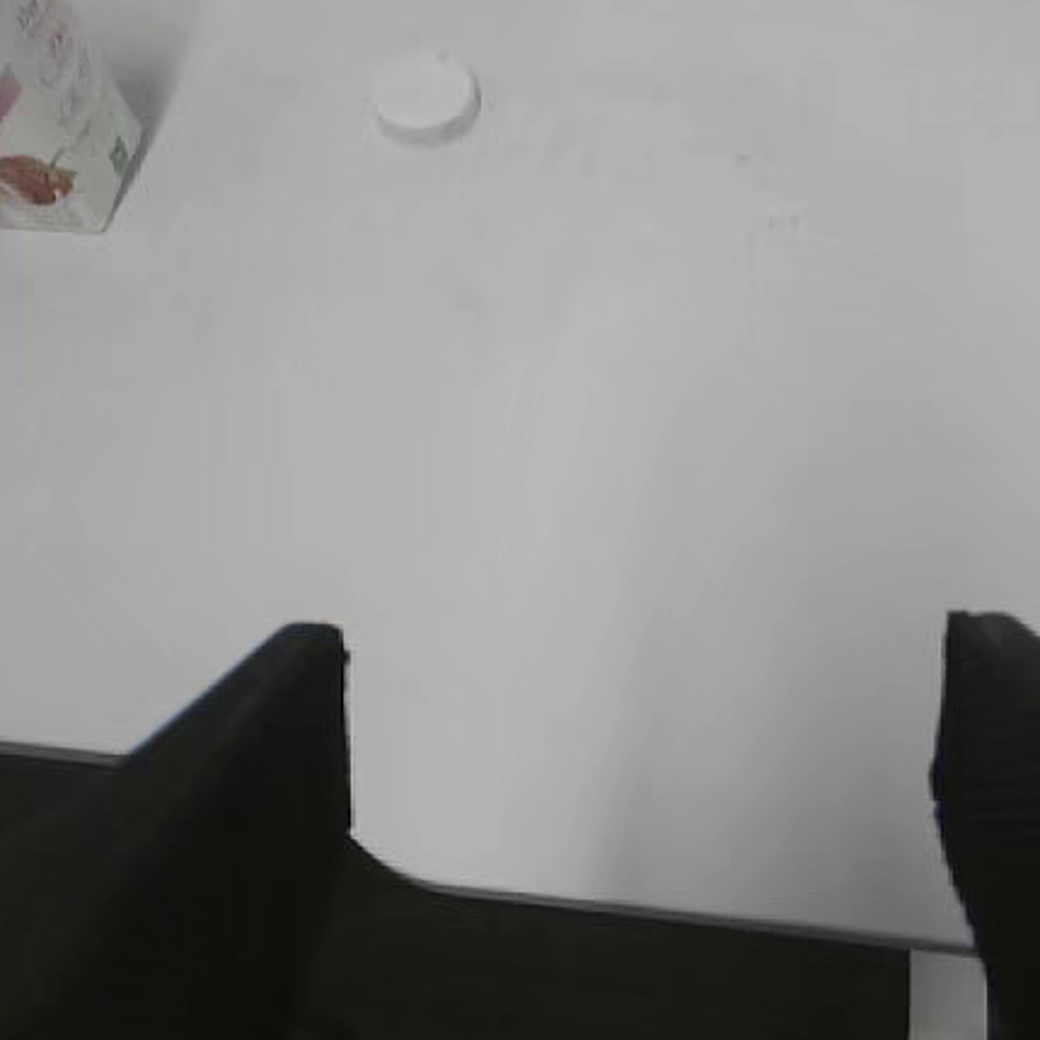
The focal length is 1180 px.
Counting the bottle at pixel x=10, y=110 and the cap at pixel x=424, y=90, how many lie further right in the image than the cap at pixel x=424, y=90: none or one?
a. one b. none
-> b. none
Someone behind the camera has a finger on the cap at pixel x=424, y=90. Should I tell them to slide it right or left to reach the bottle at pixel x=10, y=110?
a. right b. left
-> b. left
